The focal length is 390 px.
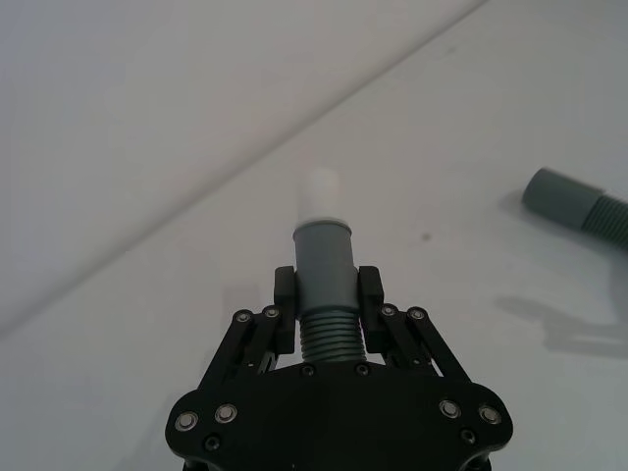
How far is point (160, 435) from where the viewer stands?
18.5 centimetres

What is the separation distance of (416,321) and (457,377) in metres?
0.027

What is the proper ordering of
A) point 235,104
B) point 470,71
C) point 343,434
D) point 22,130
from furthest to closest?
1. point 470,71
2. point 235,104
3. point 22,130
4. point 343,434

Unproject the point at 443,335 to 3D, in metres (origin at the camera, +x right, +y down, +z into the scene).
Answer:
(0.074, 0.056, 0.219)

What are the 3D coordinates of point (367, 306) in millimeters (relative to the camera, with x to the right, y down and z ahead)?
(21, 27, 148)

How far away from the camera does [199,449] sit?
0.308 ft

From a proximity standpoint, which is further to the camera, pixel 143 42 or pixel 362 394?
pixel 143 42

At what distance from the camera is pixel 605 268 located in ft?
0.813

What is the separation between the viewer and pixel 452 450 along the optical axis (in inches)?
3.50

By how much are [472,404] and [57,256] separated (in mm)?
250

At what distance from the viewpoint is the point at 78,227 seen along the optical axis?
0.798 ft

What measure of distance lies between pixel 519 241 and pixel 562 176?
0.054 m

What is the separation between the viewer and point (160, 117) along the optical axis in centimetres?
24.8

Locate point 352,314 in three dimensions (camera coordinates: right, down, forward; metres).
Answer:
(0.015, 0.030, 0.151)

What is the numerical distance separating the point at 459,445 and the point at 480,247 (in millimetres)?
194

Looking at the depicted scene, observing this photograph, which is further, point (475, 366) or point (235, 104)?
point (235, 104)

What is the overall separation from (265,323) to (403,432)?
0.068 m

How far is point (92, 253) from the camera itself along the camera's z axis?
0.258 meters

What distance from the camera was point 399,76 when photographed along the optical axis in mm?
422

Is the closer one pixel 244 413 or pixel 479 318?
pixel 244 413

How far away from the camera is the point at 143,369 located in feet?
0.682

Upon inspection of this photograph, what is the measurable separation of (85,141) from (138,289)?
0.094 meters

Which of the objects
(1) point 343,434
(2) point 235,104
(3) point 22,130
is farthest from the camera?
(2) point 235,104
